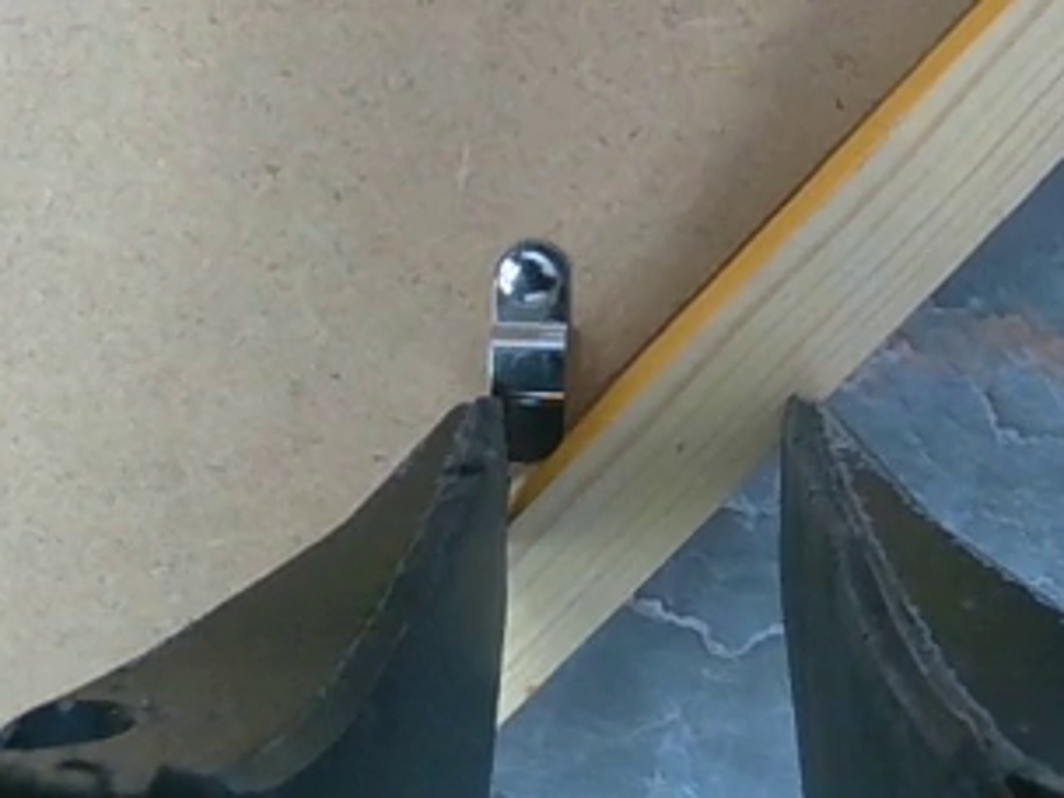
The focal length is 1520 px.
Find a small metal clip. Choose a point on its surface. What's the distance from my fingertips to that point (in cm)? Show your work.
Where the fingertips would meet: at (645, 432), depth: about 14.9 cm
Small metal clip: at (526, 316), depth: about 15.8 cm
Ahead = object depth - fingertip depth = 15.8 - 14.9 = 0.9 cm
Right of the fingertips: about -1.2 cm
Down from the fingertips: about -1.1 cm
Total distance = sqrt(ahead^2 + right^2 + down^2) = sqrt(0.9^2 + (-1.2)^2 + (-1.1)^2) = 1.9 cm
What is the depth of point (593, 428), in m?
0.160
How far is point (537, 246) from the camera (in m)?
0.156
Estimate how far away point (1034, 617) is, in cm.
9.1
